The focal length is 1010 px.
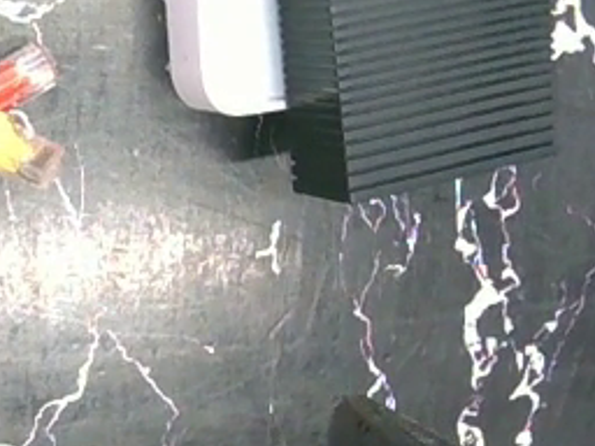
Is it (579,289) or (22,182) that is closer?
(22,182)

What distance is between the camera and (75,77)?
0.273 meters

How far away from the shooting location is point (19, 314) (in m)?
0.276

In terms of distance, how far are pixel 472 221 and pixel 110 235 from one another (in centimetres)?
12.4

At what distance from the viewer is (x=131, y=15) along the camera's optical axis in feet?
0.913

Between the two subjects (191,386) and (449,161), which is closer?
(449,161)

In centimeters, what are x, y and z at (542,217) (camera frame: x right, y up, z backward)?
(7.7, 0.1, -36.1)

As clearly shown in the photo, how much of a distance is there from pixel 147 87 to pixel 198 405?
0.323ft

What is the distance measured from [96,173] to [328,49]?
72 millimetres

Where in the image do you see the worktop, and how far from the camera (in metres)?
[122, 331], 0.293 metres

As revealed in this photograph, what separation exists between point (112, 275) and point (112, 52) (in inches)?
2.49

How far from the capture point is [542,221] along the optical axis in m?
0.361

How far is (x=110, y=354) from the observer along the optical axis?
29.2cm

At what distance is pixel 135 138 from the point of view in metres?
0.285

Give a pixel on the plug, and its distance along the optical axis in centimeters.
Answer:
(24, 154), 22.9 centimeters

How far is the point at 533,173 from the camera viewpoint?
1.167ft

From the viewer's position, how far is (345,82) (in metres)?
0.258

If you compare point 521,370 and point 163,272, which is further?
point 521,370

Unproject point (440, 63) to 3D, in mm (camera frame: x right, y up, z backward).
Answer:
(34, 39, -271)
